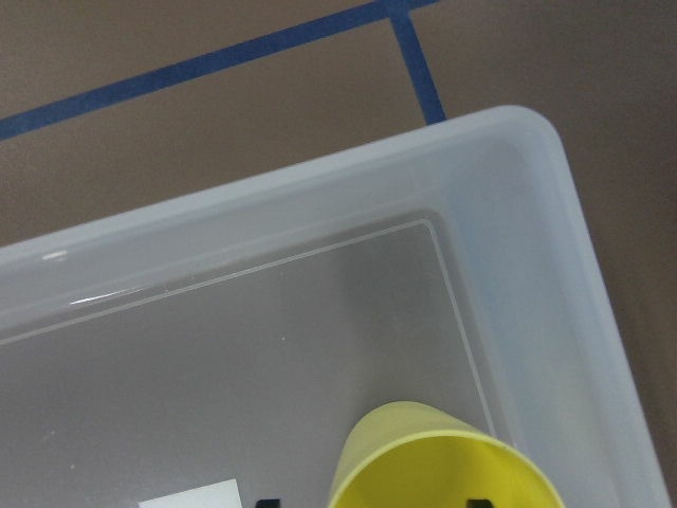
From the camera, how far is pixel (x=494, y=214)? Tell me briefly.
About 18.4 cm from the camera.

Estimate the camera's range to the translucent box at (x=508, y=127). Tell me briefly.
Approximately 13.8 cm.

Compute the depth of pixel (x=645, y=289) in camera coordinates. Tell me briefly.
23.9 cm or so.

